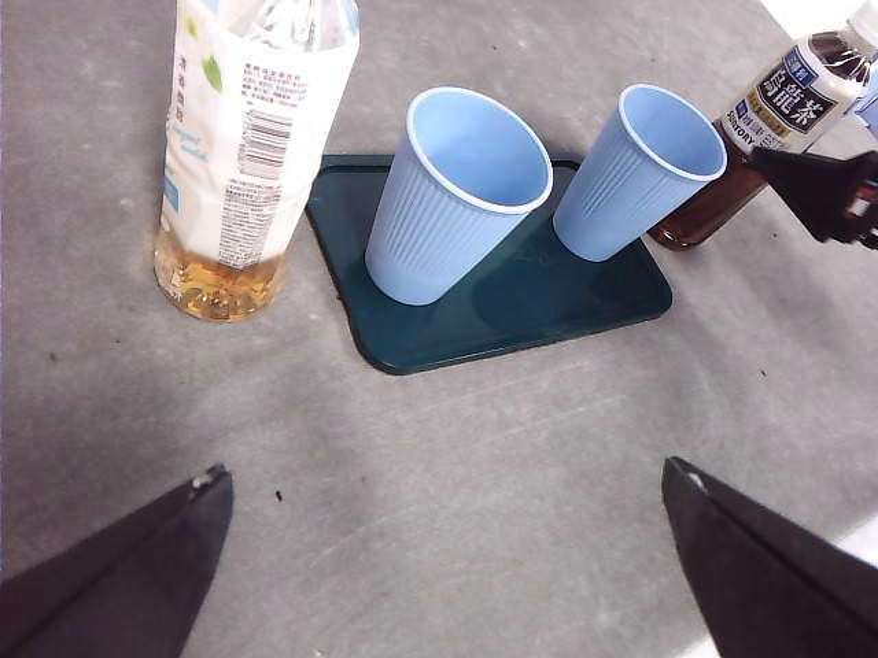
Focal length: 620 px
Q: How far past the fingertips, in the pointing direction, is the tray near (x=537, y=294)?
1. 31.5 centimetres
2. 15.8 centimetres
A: 1.
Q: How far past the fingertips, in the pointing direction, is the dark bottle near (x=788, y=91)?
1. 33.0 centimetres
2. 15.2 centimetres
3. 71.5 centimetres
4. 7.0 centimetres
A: 1.
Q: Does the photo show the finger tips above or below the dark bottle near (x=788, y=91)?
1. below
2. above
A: 1.
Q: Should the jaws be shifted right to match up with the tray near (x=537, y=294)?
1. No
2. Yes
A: 2.
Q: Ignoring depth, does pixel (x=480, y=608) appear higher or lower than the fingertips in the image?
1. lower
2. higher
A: 1.
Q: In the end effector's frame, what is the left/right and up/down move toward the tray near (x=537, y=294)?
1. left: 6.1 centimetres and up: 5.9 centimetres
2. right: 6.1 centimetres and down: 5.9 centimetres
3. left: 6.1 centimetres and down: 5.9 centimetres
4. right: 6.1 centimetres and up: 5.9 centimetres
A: 2.
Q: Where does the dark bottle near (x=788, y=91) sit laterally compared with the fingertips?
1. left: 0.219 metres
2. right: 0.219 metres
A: 2.
